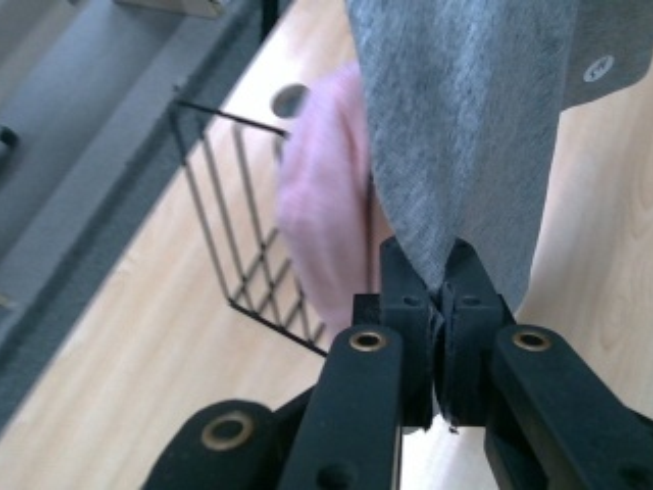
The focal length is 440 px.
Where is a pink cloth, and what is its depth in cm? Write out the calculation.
Pixel: (319, 227)
Opposite edges: (278, 196), (364, 198)
Size in the image = sqrt((364 - 278)^2 + (198 - 196)^2) = 86 px
Actual size: about 4.9 cm
Depth = focal length * actual size / size in the image = 440 * 4.9 / 86 = 25.1 cm
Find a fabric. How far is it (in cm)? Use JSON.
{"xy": [464, 123], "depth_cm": 8.5}
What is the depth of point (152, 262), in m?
0.46
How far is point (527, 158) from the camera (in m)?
0.13
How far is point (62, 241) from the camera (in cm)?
130.2
